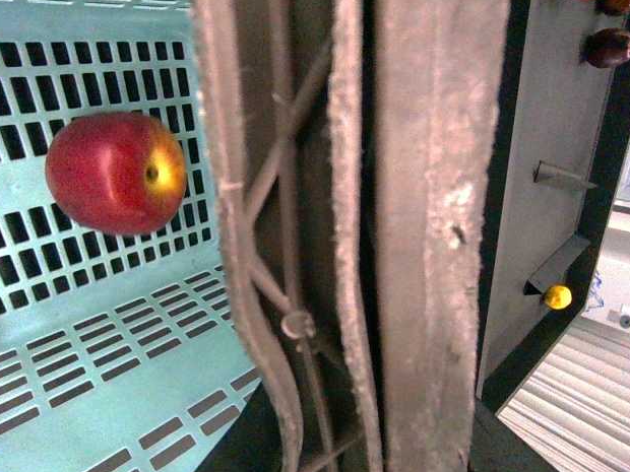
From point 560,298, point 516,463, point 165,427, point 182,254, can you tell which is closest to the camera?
point 516,463

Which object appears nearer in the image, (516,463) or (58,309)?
(516,463)

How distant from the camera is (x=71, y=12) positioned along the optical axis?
26.2cm

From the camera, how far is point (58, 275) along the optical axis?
0.975 feet

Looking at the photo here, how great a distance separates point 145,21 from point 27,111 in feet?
0.337

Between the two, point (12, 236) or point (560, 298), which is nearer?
point (12, 236)

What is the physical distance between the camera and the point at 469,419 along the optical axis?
0.056 m

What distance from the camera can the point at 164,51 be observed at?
1.005 ft

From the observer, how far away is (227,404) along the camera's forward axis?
250 millimetres

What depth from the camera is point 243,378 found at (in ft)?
0.880

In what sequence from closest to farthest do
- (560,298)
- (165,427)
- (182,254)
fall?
(165,427), (182,254), (560,298)

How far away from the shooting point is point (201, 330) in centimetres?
30.6

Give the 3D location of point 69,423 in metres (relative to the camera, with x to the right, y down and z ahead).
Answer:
(-0.143, 0.110, 0.231)

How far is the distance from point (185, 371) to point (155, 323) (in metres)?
0.058

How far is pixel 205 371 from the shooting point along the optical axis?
0.272 m

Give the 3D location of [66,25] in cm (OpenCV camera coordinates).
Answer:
(-16.2, -13.7, 26.2)

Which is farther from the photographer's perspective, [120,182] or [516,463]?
[120,182]

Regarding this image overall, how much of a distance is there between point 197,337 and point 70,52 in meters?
0.214

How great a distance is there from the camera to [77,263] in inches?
11.97

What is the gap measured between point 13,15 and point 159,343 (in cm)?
22.8

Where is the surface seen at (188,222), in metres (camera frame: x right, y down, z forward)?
(-0.111, -0.012, 0.356)

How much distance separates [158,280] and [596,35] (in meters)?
1.072

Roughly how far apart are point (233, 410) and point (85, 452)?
8.2 centimetres
